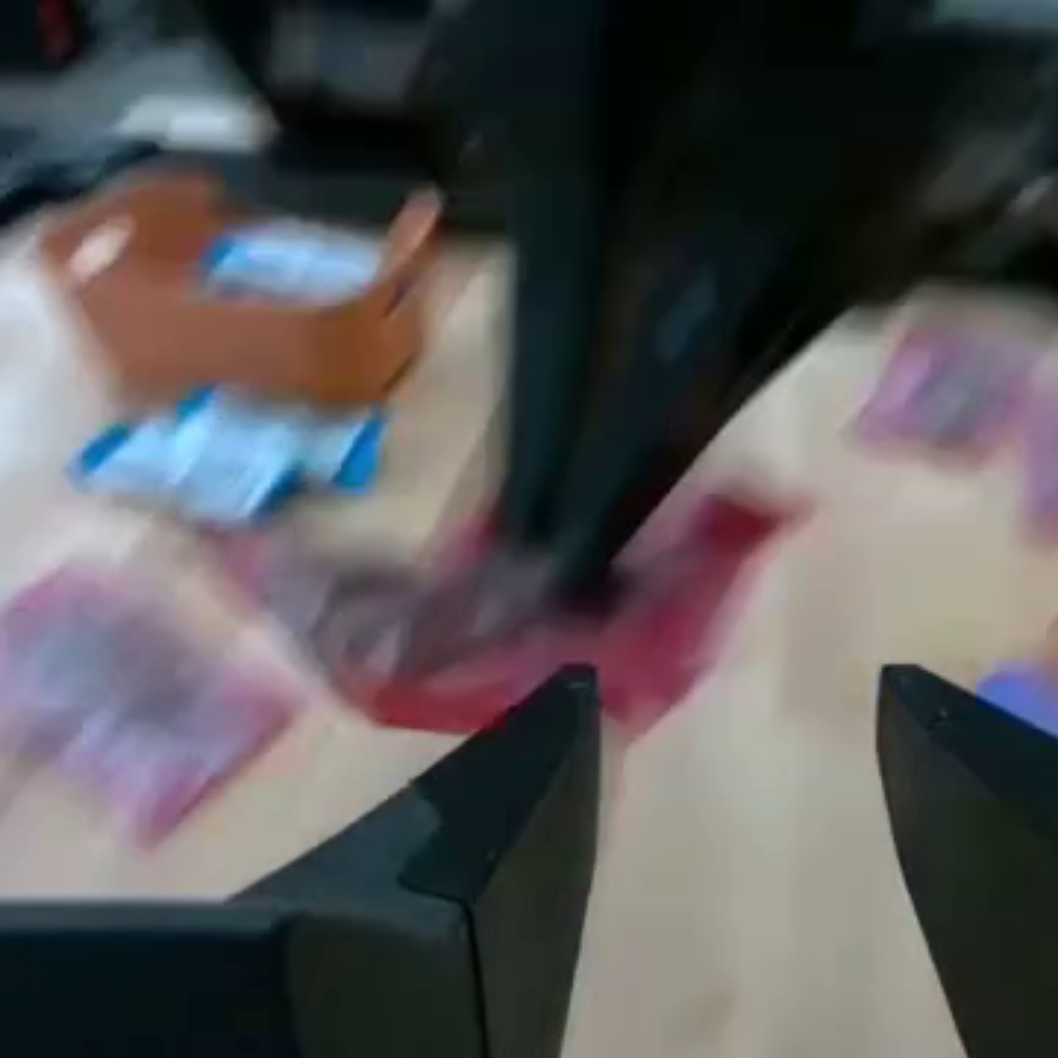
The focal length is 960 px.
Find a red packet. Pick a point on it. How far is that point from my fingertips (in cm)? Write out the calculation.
Where the fingertips would meet: pixel (743, 704), depth ≈ 11.0 cm
Red packet: pixel (101, 695), depth ≈ 29.2 cm
Forward = object depth - fingertip depth = 29.2 - 11.0 = 18.2 cm
Right of the fingertips ≈ -18.1 cm
Down from the fingertips ≈ 2.9 cm
Total distance = sqrt(forward^2 + right^2 + down^2) = sqrt(18.2^2 + (-18.1)^2 + 2.9^2) = 25.8 cm
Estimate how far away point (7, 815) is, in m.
0.261
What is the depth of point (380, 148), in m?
0.189
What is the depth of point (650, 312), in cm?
13.2
